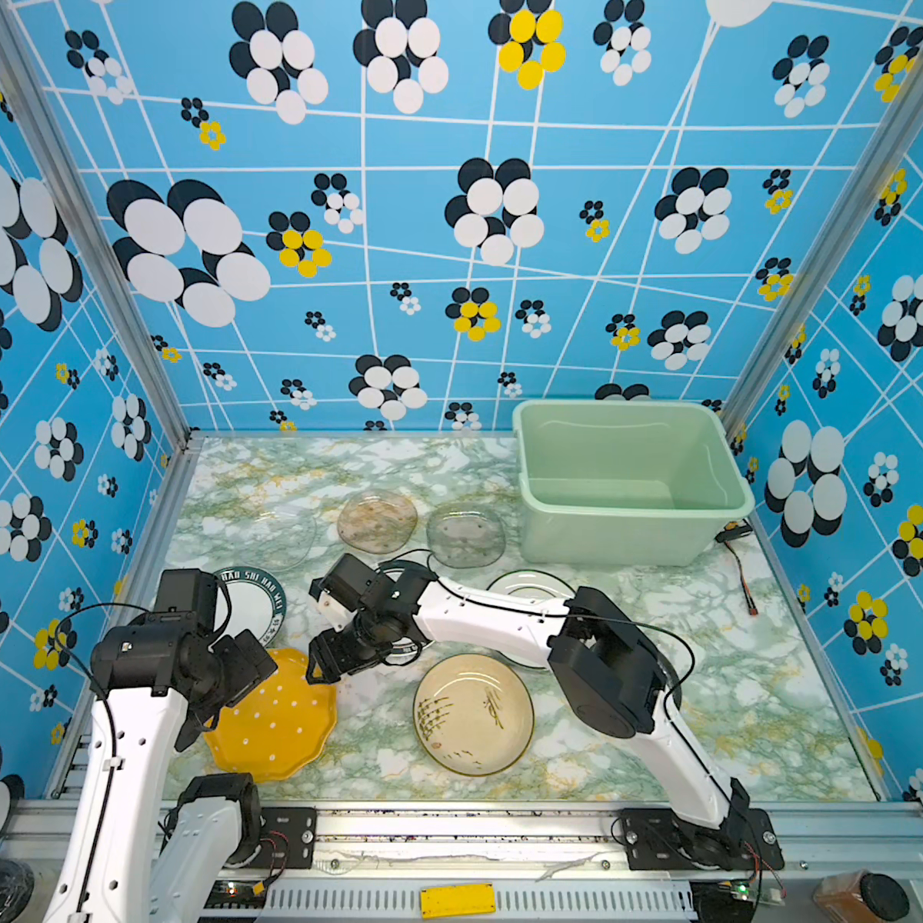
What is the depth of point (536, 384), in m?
1.180
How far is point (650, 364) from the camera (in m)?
1.131
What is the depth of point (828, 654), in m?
0.953
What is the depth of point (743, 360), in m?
1.128
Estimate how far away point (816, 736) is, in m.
0.835
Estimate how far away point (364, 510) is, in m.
1.104
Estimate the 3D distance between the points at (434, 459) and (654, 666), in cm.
69.1
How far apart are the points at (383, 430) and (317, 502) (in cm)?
25.1
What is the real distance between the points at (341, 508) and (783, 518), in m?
0.839
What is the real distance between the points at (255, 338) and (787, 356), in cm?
100.3
